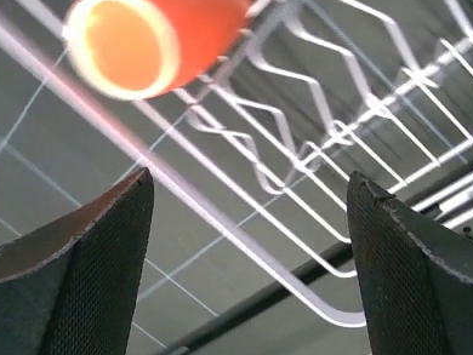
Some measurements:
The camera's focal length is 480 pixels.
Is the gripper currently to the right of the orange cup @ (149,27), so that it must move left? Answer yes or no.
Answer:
Yes
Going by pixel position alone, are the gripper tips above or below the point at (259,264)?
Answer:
The gripper tips appear above the point at (259,264) in the picture.
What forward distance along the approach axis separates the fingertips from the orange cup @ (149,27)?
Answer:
Estimated 9.8 cm.
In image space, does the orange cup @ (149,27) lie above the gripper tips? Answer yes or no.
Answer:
Yes.
